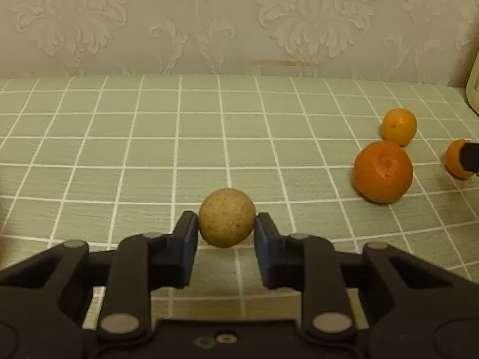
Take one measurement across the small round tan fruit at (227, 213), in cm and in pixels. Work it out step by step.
Real size ≈ 2.6 cm
Edges: (227, 188), (227, 247)
Size in pixels = 247 - 188 = 59 px
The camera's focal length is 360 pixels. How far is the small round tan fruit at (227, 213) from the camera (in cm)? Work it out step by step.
Depth = focal length * real size / size in pixels = 360 * 2.6 / 59 = 15.9 cm
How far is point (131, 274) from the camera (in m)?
0.079
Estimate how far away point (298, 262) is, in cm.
10.0
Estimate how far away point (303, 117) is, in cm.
31.8
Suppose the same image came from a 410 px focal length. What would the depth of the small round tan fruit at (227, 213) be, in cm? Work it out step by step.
Depth = focal length * real size / size in pixels = 410 * 2.6 / 59 = 18.1 cm
